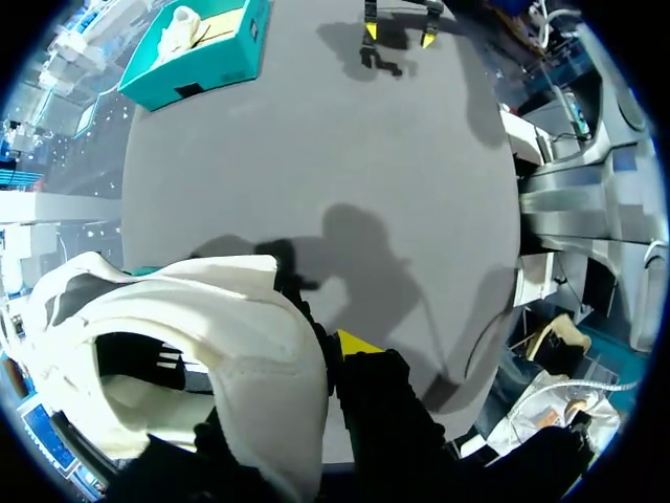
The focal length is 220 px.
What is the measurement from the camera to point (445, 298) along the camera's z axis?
0.40 metres

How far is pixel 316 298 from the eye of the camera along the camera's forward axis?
1.289ft

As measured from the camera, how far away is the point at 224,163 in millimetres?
367

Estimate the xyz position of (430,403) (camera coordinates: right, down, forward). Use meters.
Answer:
(0.272, 0.402, 0.425)

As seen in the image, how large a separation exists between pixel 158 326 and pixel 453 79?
2.158 ft

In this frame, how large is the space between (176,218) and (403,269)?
0.46 metres

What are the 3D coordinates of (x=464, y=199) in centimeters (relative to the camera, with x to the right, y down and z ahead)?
(28.2, -10.2, 38.3)

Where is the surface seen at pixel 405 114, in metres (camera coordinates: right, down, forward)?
(0.159, -0.271, 0.366)

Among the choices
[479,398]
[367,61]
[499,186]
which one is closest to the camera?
[367,61]

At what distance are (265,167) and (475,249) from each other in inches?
17.76

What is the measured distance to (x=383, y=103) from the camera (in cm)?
36.3

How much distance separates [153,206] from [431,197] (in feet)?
1.89

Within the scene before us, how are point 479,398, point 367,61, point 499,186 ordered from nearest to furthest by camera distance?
point 367,61 < point 499,186 < point 479,398

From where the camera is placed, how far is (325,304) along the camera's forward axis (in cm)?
39.4

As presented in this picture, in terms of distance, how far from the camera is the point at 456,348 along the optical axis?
1.349 feet

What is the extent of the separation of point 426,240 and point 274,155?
321 millimetres

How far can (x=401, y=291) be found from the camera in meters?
0.40

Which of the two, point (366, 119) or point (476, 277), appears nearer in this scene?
point (366, 119)

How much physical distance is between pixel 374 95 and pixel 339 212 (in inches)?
10.07

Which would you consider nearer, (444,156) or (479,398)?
(444,156)

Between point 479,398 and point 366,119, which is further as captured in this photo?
point 479,398

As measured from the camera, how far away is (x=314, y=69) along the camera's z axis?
35.2 centimetres

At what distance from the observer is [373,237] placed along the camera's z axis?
0.39 meters
